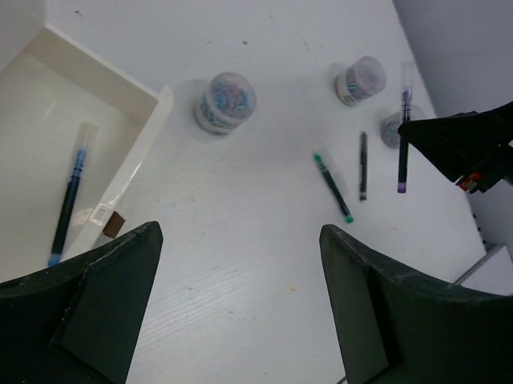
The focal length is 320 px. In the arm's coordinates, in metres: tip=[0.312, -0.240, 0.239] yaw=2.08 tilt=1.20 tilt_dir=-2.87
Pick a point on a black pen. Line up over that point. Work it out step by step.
Black pen: pixel (362, 135)
Going straight down, the gripper lands at: (141, 254)
Gap right in the picture ≈ 0.329 m
Gap up in the picture ≈ 0.202 m
Picture right, in the arm's axes = (cos(yaw), sin(yaw)) = (cos(2.08), sin(2.08)) = (-0.487, 0.873)
Picture up, in the arm's axes = (-sin(yaw), cos(yaw)) = (-0.873, -0.487)
Move = gap right · picture right + gap up · picture up = 0.329 · (-0.487, 0.873) + 0.202 · (-0.873, -0.487) = (-0.337, 0.189) m
Target = tip + move = (0.312, -0.240) + (-0.337, 0.189) = (-0.025, -0.051) m
Length of the move = √((-0.337)² + 0.189²) = 0.386 m
Already lined up (within 0.02 m)? 0.386 ≥ 0.02, so no
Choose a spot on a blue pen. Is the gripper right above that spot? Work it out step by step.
Blue pen: pixel (88, 131)
Going straight down, the gripper lands at: (141, 254)
Gap right in the picture ≈ -0.065 m
Gap up in the picture ≈ 0.123 m
Picture right, in the arm's axes = (cos(yaw), sin(yaw)) = (cos(2.08), sin(2.08)) = (-0.487, 0.873)
Picture up, in the arm's axes = (-sin(yaw), cos(yaw)) = (-0.873, -0.487)
Move = gap right · picture right + gap up · picture up = -0.065 · (-0.487, 0.873) + 0.123 · (-0.873, -0.487) = (-0.076, -0.117) m
Target = tip + move = (0.312, -0.240) + (-0.076, -0.117) = (0.236, -0.357) m
Length of the move = √((-0.076)² + (-0.117)²) = 0.140 m
Lined up (within 0.02 m)? 0.140 ≥ 0.02, so no
